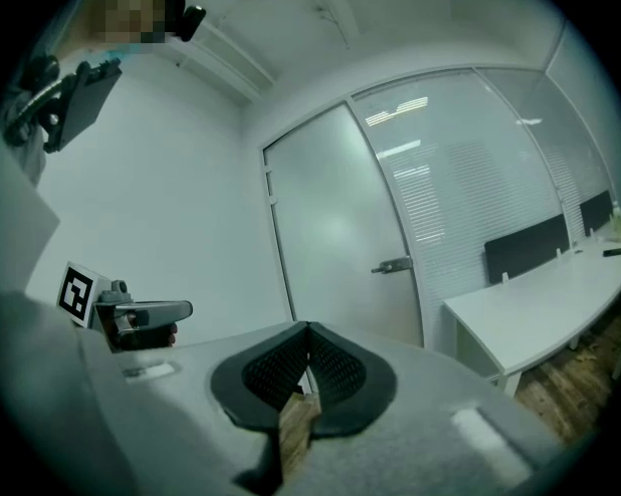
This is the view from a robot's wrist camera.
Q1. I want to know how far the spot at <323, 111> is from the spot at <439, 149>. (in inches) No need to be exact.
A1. Best guess: 37 in.

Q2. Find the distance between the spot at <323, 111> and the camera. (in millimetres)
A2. Depth: 996 mm.

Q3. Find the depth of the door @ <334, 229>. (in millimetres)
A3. Around 971 mm.

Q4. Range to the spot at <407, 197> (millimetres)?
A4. Roughly 755 mm.

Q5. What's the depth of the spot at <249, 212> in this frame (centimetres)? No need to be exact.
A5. About 131 cm from the camera.

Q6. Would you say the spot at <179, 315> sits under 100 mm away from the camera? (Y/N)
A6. N

